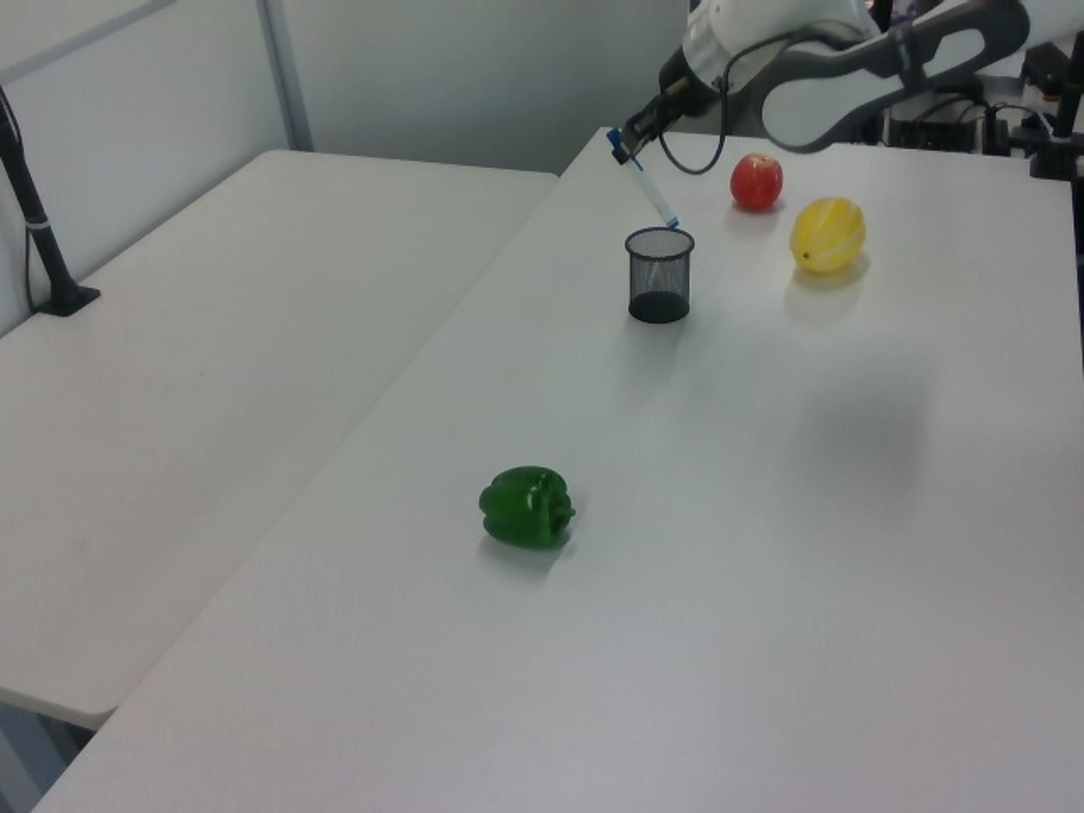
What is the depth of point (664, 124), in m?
1.206
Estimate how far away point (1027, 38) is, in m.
0.904
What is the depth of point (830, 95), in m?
0.979
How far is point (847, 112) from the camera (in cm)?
98.6
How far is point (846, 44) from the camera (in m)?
1.015
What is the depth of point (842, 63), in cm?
96.8
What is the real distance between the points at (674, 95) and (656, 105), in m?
0.029
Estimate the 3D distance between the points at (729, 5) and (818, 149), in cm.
18.1
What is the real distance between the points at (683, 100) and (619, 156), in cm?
13.6
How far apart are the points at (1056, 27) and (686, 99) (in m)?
0.381
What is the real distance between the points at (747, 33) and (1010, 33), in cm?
26.2
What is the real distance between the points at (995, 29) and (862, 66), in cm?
11.4
